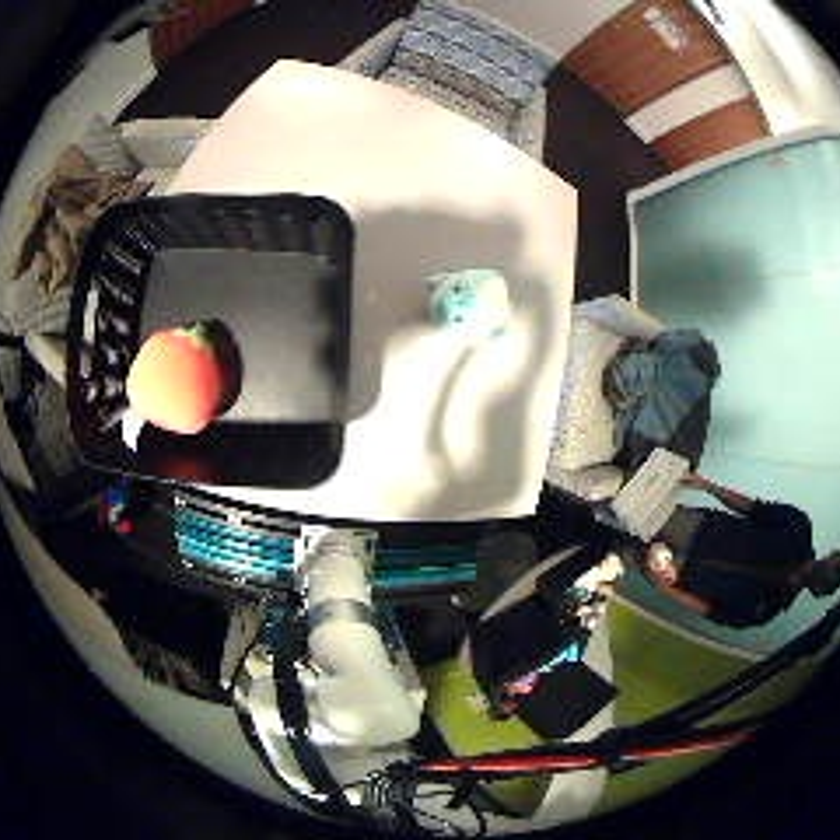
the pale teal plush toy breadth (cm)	11.1
